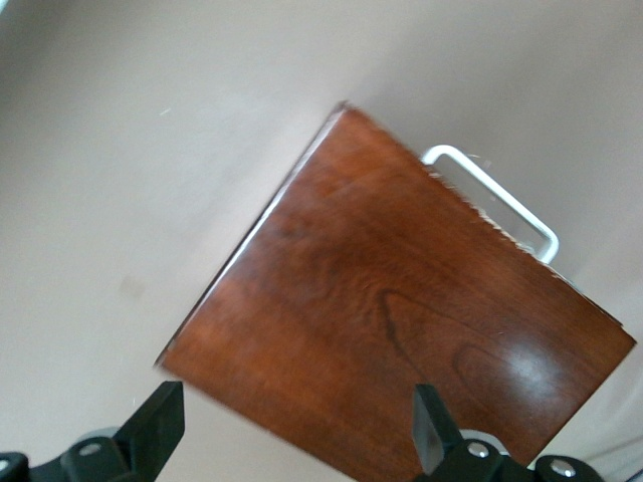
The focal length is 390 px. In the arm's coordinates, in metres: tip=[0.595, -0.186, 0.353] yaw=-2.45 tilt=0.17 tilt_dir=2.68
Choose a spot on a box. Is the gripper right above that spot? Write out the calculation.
Box: at (402, 321)
Going straight down, the gripper lands at: (298, 279)
Error right in the image: about 0.086 m
Error up in the image: about -0.041 m
Image right, in the arm's axes = (cos(yaw), sin(yaw)) = (cos(-2.45), sin(-2.45)) = (-0.770, -0.638)
Image up, in the arm's axes = (-sin(yaw), cos(yaw)) = (0.638, -0.770)
Move = error right * image right + error up * image up = 0.086 * (-0.770, -0.638) + (-0.041) * (0.638, -0.770) = (-0.092, -0.023) m
Goal = tip + move = (0.595, -0.186) + (-0.092, -0.023) = (0.503, -0.209) m
Length of the move = sqrt((-0.092)^2 + (-0.023)^2) = 0.095 m
Lined up (within 0.02 m)? 0.095 >= 0.02, so no
